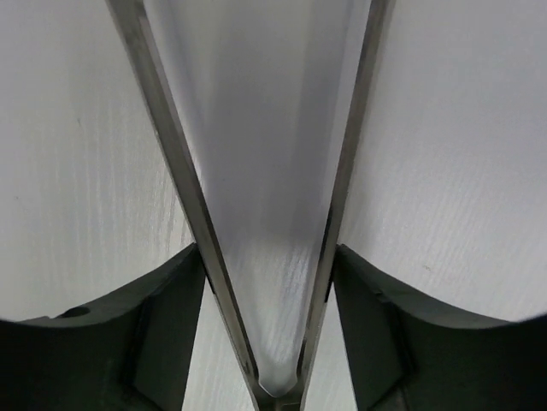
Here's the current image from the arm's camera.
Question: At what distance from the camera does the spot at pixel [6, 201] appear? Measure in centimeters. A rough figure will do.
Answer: Around 14 cm.

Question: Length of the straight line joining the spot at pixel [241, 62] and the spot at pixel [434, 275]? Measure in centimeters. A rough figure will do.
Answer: About 13 cm.

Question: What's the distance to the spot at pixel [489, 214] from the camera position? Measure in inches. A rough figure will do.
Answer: Its depth is about 6 in.

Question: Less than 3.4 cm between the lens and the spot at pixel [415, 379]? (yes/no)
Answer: No.

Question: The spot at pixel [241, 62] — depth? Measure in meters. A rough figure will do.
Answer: Close to 0.12 m.

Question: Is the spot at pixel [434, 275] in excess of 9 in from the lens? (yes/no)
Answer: No.

